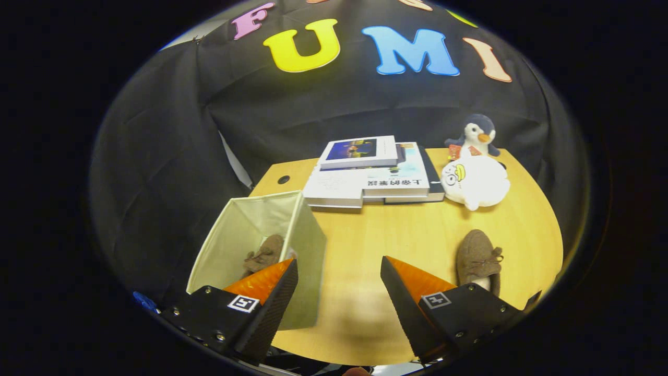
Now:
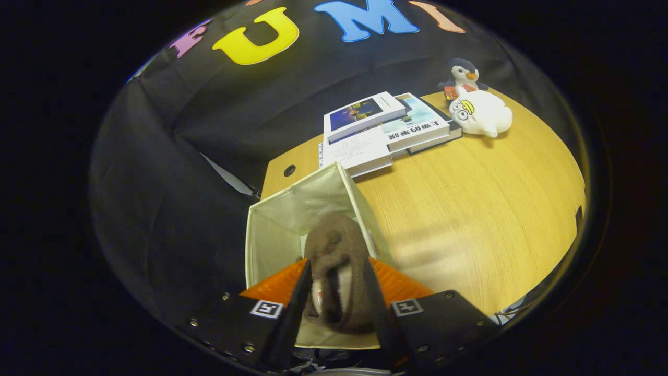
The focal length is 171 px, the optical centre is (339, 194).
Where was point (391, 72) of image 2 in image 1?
[409, 115]
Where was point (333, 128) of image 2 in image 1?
[328, 158]
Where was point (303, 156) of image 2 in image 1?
[299, 172]
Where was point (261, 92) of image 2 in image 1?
[289, 101]
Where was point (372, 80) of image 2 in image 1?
[388, 119]
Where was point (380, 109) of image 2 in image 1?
[374, 153]
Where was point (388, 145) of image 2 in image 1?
[364, 190]
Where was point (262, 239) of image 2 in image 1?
[225, 231]
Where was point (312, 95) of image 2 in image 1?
[331, 118]
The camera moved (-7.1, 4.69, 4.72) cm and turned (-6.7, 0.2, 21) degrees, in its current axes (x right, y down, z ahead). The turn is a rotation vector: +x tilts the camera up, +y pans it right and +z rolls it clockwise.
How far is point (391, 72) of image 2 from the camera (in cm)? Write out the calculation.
Match in image 1: (409, 115)
Lens distortion: too large to triangulate
Depth by eye ≈ 48.3 cm
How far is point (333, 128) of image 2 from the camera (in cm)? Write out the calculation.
Match in image 1: (328, 158)
Lens distortion: too large to triangulate
Depth by eye ≈ 45.2 cm
